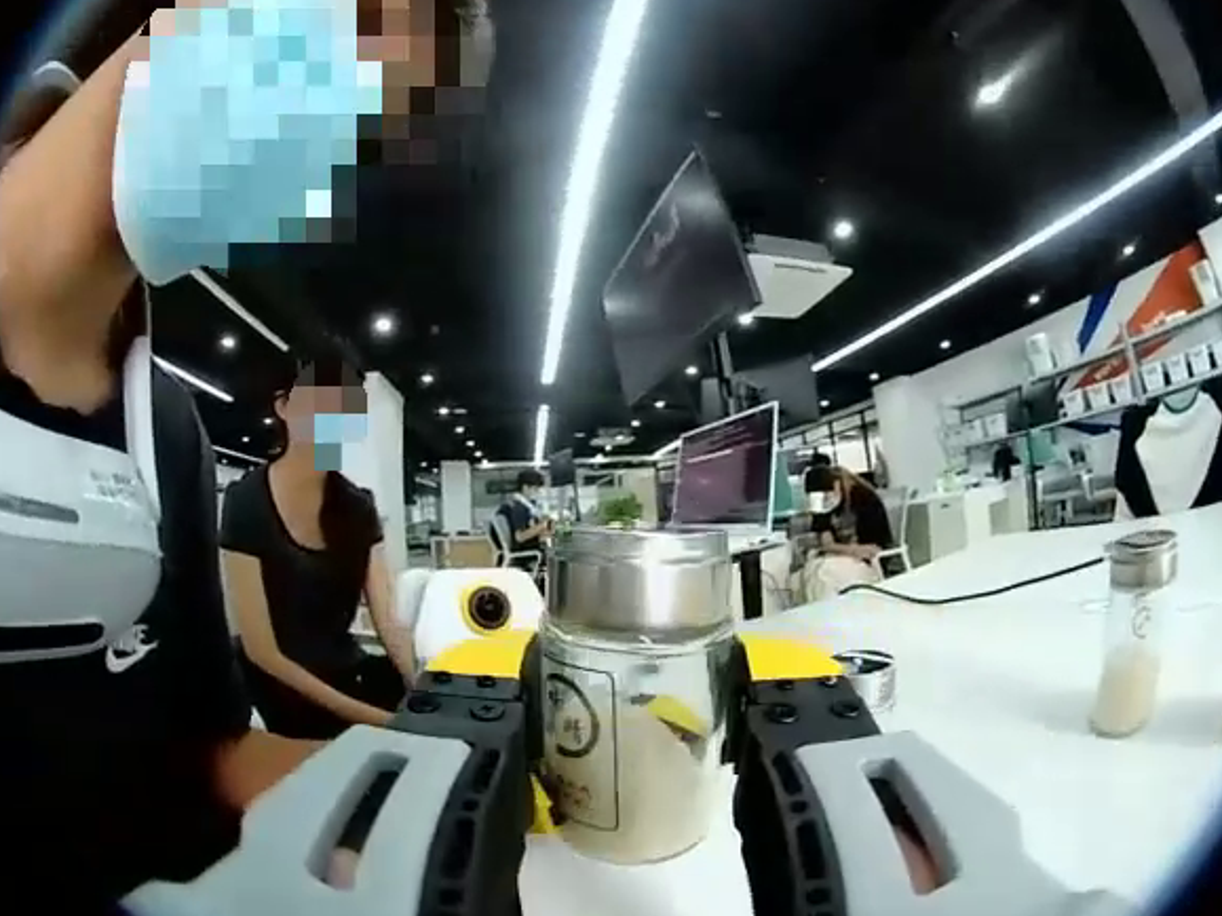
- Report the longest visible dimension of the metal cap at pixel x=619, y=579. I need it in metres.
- 0.040 metres
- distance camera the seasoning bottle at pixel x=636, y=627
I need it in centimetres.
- 8.2 centimetres
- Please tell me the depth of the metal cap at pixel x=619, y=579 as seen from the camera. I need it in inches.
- 3.4 inches
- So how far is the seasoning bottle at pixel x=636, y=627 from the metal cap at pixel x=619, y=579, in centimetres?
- 1.0 centimetres
